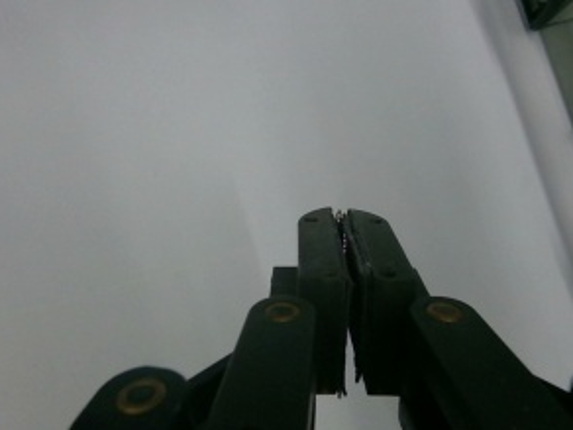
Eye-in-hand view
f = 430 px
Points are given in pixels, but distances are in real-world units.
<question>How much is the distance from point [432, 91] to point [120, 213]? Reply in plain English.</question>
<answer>Straight line: 13.3 cm.</answer>
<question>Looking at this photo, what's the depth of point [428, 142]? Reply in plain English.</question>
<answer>Depth: 17.0 cm.</answer>
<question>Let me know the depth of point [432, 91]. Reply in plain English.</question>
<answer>17.3 cm.</answer>
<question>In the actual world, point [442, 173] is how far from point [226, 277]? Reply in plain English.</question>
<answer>roughly 9.5 cm</answer>
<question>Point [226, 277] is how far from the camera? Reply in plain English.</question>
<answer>The camera is 16.3 cm from point [226, 277].</answer>
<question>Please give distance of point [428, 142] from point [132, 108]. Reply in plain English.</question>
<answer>About 11.9 cm apart.</answer>
